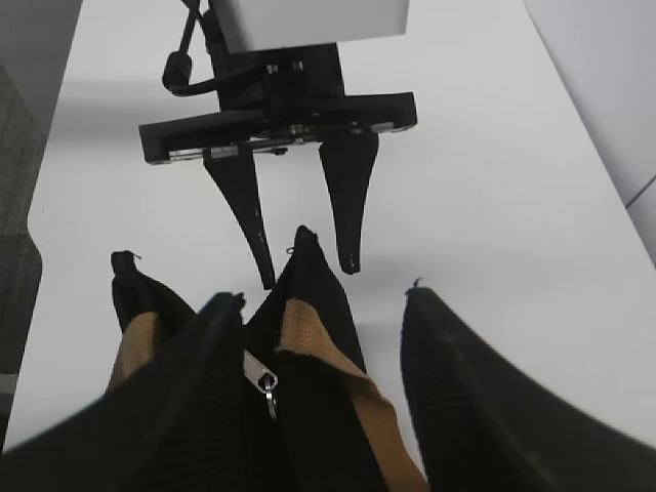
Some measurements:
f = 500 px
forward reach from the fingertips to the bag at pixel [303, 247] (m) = 0.131
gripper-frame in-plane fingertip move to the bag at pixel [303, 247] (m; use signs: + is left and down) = [0.009, 0.043]
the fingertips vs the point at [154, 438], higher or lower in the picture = higher
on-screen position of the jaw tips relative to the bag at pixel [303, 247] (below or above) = below
